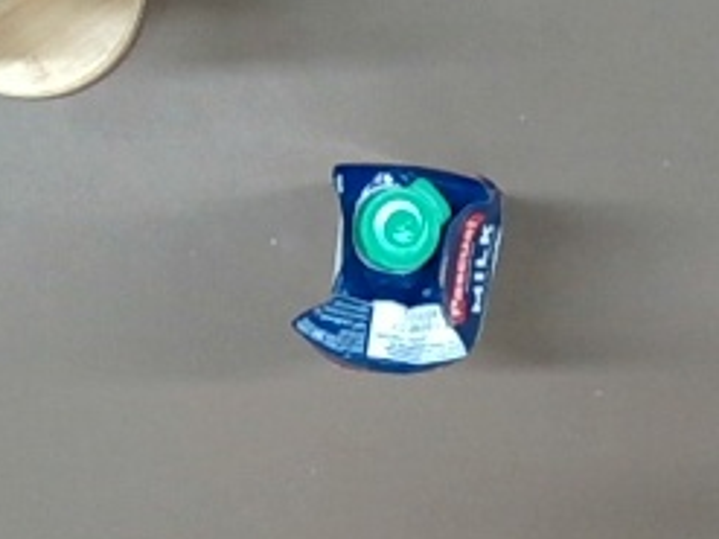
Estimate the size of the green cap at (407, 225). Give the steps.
True span ≈ 3.3 cm
Edges: (353, 225), (443, 225)
Span in the image = 443 − 353 = 90 px
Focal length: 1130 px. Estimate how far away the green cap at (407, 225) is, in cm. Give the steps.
Depth = focal length × true span ÷ span in the image = 1130 × 3.3 ÷ 90 = 41.4 cm
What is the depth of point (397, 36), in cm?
59.7
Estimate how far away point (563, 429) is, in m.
0.63
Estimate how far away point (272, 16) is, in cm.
59.6
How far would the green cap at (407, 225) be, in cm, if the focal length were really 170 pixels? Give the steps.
Depth = focal length × true span ÷ span in the image = 170 × 3.3 ÷ 90 = 6.2 cm
